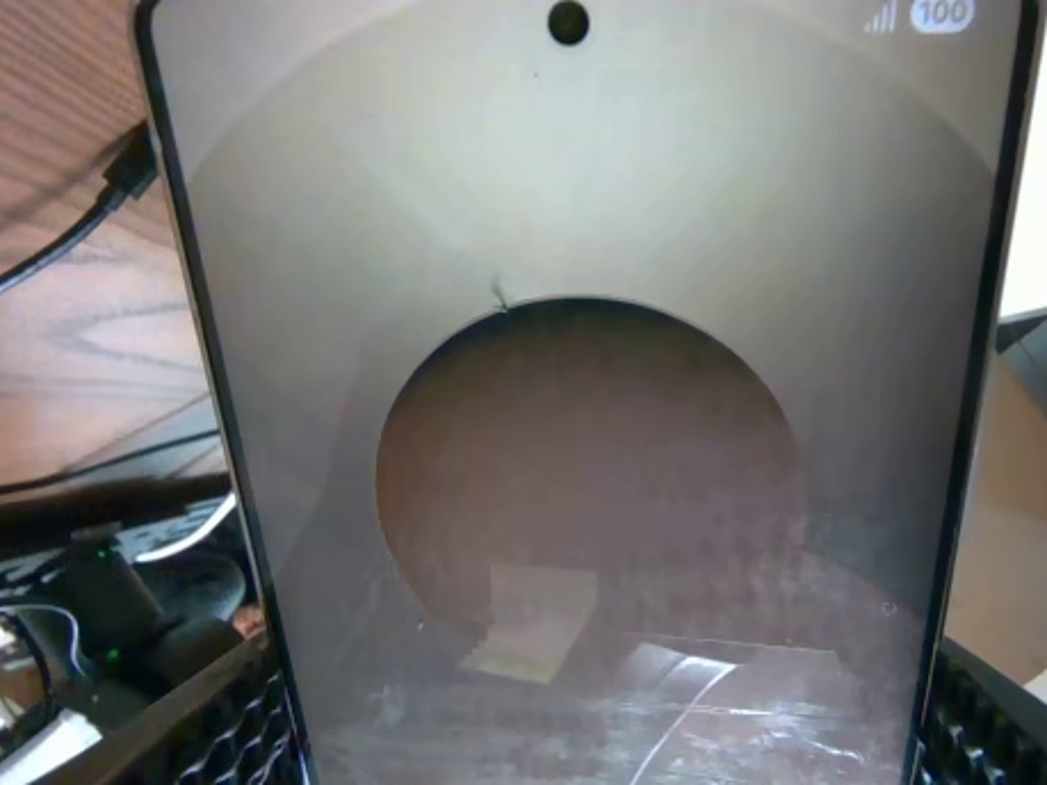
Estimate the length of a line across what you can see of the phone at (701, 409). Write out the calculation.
Actual span ≈ 7.9 cm
Opposite edges: (220, 409), (977, 409)
Span in pixels = 977 - 220 = 757 px
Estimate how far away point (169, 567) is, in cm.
50.6
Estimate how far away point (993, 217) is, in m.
0.068
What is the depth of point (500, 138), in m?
0.067
